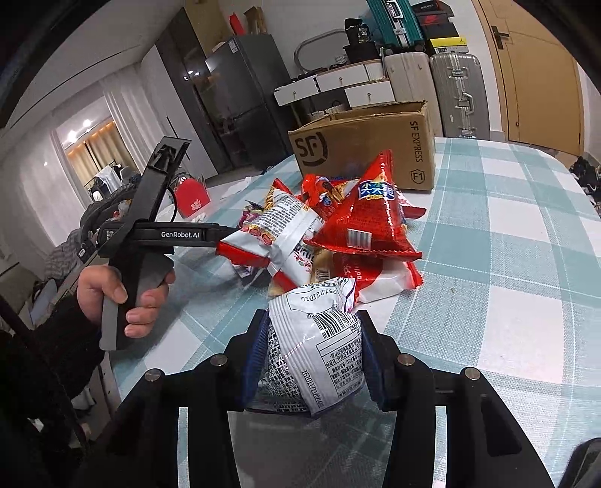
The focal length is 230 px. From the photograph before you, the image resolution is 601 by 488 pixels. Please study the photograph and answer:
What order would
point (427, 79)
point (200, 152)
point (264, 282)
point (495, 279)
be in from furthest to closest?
point (200, 152) → point (427, 79) → point (264, 282) → point (495, 279)

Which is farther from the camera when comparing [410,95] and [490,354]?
[410,95]

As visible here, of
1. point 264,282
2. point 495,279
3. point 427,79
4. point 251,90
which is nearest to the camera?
point 495,279

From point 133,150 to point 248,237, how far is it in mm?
3899

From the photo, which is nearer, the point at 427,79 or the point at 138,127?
the point at 427,79

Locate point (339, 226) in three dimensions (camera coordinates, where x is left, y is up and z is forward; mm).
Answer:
(-24, 29, 192)

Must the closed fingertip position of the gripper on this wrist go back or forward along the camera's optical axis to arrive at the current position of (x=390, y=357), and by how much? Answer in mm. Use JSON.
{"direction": "back", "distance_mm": 52}

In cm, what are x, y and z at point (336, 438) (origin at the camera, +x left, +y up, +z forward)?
(-1.7, -12.2, 12.3)

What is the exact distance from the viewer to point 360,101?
1.673 m

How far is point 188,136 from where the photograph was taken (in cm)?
271.4

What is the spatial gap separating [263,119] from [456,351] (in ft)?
9.199

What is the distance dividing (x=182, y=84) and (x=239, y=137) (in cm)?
126.3

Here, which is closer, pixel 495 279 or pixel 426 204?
pixel 495 279

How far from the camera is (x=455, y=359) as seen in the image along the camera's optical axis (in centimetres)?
13.4

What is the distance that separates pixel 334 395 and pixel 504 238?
0.807ft

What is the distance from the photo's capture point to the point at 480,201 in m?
0.247

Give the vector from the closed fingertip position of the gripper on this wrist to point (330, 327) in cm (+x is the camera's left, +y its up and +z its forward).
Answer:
(-0.7, 0.7, -3.0)

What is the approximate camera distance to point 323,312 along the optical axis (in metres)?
0.107

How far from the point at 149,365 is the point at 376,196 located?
33.1cm

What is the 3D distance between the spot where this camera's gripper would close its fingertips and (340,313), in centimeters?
2.8

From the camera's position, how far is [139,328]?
0.613 ft

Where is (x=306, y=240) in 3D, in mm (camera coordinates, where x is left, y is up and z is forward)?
(4, 19, 210)

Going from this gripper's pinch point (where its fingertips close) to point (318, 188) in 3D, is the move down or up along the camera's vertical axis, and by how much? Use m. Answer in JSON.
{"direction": "up", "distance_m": 0.115}

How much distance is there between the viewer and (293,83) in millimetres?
1830

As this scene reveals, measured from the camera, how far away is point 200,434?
0.131ft

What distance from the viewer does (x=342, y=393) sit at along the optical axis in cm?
9.3

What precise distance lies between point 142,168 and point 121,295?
3815 mm
